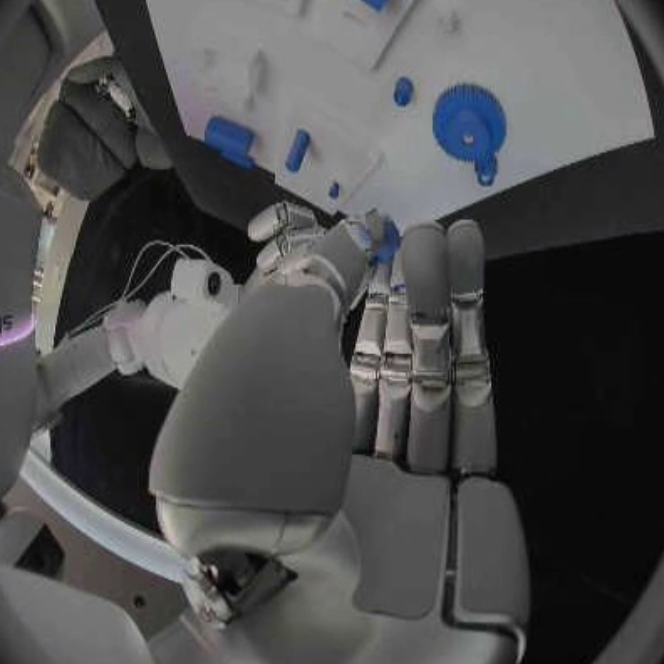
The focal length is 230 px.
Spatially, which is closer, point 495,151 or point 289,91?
point 495,151

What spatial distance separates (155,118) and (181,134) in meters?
0.055

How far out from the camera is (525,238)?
21.1 centimetres

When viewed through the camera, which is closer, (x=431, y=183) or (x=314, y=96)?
(x=314, y=96)

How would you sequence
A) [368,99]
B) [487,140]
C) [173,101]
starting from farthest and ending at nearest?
[173,101] > [368,99] > [487,140]

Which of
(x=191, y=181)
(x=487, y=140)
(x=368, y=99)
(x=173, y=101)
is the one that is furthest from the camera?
(x=191, y=181)

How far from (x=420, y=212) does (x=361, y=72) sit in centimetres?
17.2

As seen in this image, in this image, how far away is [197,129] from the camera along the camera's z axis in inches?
9.38

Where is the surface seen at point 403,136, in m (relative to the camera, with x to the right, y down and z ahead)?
(0.069, -0.148, 0.176)

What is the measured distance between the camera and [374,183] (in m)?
0.256

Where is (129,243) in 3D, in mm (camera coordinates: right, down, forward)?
(-1125, -380, 905)

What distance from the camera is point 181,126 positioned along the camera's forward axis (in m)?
0.242

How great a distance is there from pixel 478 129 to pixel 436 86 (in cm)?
4.1

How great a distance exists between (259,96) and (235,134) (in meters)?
0.059

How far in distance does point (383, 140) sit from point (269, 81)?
12.3 centimetres

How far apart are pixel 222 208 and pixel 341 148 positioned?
0.446 metres

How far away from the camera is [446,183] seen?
20.4 cm

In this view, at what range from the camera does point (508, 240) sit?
0.232 meters

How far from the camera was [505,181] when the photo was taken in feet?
0.523

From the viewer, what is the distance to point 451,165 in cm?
17.9

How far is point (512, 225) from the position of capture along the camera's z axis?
0.207 m

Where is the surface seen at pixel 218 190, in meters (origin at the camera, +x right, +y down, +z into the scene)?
(-0.254, -0.253, 0.426)

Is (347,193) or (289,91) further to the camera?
(347,193)
